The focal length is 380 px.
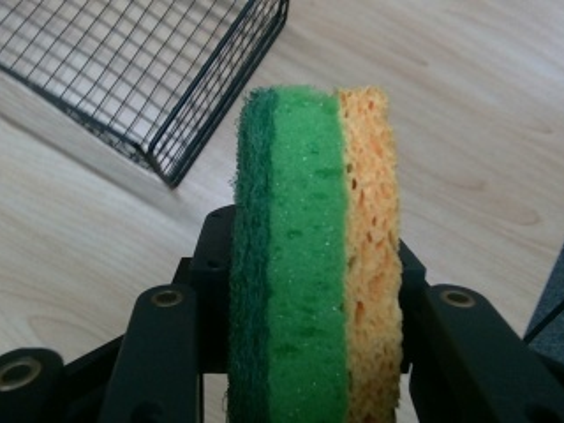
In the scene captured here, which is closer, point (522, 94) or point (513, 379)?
point (513, 379)

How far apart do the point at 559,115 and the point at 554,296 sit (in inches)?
36.25

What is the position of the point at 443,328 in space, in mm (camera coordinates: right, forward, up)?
(27, 66, -20)

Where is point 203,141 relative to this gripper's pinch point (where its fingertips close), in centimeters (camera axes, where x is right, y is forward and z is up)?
(-5.3, 13.6, 5.2)

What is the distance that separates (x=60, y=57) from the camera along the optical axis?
249mm

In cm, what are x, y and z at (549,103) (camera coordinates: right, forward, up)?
(18.8, 28.1, 7.7)

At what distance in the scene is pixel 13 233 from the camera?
228 mm

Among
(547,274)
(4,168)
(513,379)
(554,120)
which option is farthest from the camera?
(554,120)

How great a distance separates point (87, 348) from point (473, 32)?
1.108 feet

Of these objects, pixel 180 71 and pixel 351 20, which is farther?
pixel 351 20

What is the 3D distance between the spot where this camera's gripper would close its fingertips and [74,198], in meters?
0.182

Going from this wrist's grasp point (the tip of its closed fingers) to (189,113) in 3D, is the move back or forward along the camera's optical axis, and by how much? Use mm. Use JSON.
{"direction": "forward", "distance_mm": 138}

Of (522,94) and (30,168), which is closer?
(30,168)

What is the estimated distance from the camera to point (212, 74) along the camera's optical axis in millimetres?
239

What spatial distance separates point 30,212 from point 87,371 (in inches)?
8.33

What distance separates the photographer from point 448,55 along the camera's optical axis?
0.918ft

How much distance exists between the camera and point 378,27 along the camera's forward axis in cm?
27.8

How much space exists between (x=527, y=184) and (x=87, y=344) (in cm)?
30.2

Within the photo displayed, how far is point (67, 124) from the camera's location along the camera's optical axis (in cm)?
24.4

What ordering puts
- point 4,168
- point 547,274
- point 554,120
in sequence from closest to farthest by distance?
point 4,168, point 547,274, point 554,120

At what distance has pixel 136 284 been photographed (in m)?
0.231

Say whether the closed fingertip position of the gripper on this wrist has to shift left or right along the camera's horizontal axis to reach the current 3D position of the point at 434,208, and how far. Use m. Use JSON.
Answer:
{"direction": "right", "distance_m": 0.098}

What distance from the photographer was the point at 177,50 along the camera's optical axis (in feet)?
0.848

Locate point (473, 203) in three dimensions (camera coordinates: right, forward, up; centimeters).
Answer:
(12.6, 26.0, 0.5)

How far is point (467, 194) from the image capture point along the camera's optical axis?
0.857 feet

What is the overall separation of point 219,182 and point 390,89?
0.444 ft

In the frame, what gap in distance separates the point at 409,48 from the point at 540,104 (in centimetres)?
10.0
